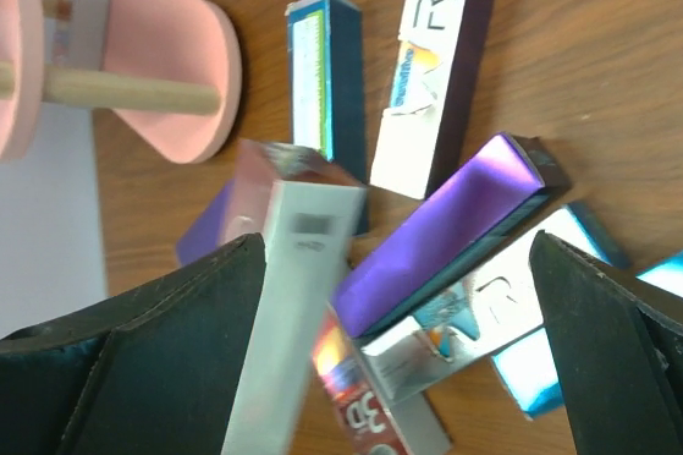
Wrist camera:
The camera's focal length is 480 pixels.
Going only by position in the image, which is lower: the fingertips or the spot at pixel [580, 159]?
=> The fingertips are lower in the image.
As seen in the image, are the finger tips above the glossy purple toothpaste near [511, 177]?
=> No.
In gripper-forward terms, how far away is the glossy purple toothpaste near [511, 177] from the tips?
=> Looks like 3.7 in.
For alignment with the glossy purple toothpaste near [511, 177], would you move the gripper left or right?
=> My answer: right.
